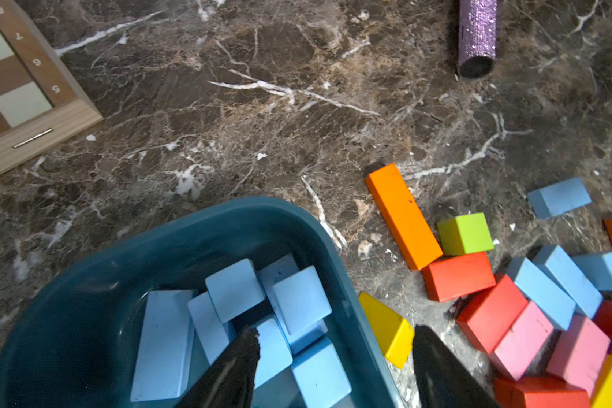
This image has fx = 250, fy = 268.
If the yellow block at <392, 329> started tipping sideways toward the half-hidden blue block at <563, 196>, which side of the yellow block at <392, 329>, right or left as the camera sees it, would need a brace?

right

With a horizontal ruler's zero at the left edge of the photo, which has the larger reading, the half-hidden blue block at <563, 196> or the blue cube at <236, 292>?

the half-hidden blue block

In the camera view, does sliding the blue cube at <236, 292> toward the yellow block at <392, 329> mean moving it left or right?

right

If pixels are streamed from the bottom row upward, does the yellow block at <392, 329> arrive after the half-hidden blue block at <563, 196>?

no

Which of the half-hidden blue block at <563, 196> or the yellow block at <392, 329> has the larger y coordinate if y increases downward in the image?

the yellow block

